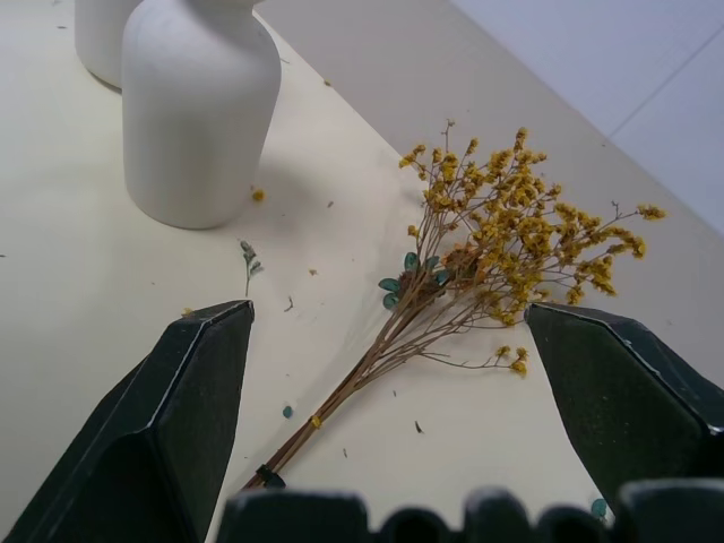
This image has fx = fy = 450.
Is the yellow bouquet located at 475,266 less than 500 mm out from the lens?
Yes
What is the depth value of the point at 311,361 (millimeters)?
Approximately 263 mm
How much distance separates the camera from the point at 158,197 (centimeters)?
Approximately 26.4 cm
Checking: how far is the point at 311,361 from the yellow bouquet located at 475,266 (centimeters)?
Approximately 12.9 cm
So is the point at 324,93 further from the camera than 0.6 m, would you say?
No
